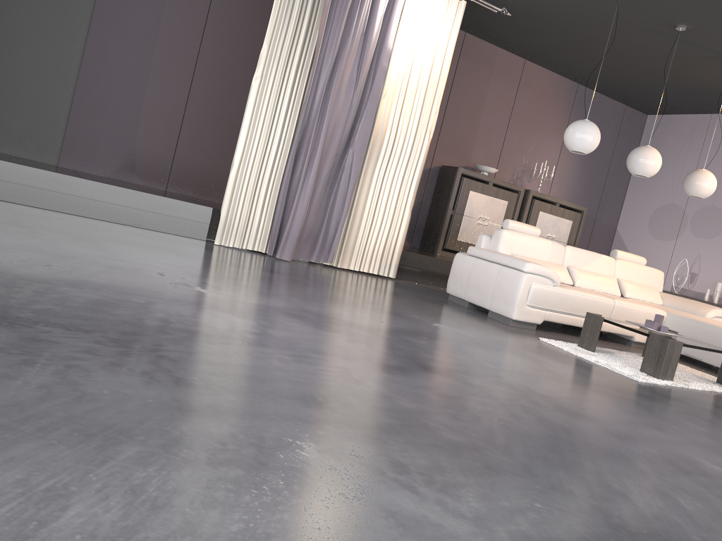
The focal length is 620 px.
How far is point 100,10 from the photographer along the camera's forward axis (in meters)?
5.74

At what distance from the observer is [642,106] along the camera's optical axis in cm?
887

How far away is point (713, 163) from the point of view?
822 cm

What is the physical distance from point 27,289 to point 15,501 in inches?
60.9

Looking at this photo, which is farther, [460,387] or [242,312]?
[242,312]

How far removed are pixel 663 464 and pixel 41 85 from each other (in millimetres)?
5674

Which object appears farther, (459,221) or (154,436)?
(459,221)

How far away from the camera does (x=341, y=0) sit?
17.8ft

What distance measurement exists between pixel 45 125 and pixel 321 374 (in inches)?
184

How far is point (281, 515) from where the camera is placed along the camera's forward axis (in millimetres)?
1213

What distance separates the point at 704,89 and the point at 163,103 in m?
6.21

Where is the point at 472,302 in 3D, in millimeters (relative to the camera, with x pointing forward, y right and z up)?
(5377, 956, -542)

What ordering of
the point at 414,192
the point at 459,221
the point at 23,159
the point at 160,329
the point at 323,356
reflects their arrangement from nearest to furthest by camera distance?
the point at 160,329, the point at 323,356, the point at 23,159, the point at 414,192, the point at 459,221

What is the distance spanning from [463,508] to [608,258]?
17.6ft

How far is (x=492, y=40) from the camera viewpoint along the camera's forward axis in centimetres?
764

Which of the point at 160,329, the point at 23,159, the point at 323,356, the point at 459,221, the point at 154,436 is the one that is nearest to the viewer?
the point at 154,436

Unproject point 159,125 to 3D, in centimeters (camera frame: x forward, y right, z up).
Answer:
(614, -198, 112)

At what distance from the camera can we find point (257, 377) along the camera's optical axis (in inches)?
79.7

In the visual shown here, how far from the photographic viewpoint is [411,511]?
1369mm

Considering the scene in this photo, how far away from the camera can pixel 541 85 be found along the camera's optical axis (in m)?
8.25

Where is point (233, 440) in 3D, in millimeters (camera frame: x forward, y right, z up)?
(1499, -307, -483)

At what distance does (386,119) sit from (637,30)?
267 cm
